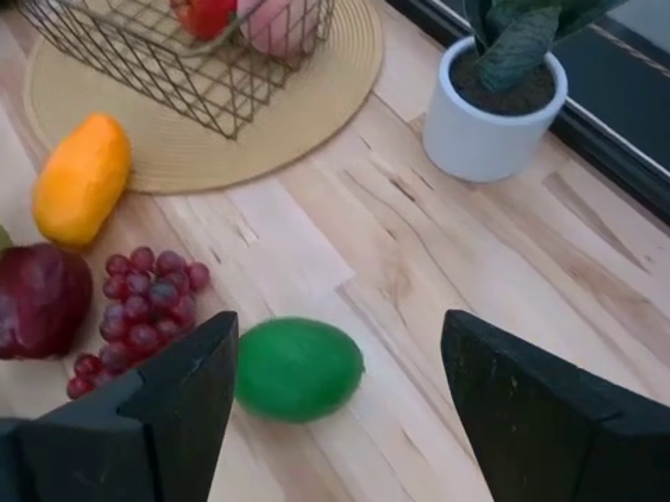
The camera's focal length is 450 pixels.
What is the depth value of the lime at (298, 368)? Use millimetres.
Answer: around 263 millimetres
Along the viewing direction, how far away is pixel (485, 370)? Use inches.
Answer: around 3.5 inches
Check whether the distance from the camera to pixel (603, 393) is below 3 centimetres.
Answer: no
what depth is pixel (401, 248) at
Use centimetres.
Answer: around 36.7 centimetres
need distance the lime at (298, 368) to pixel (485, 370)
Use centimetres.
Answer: around 18.9 centimetres
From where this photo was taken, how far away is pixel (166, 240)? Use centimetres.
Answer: around 36.7 centimetres
